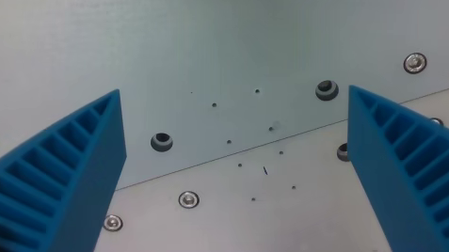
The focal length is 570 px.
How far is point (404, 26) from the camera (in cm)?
47.2
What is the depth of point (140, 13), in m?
0.461
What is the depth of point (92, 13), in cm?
46.0
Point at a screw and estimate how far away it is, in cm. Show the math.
Pixel: (414, 62)
Opposite edges: (403, 63), (426, 63)
Span in pixels = 426 − 403 = 23 px
Physical span ≈ 2.0 cm
Distance = focal length × physical span ÷ span in pixels = 570 × 2.0 ÷ 23 = 49.6 cm
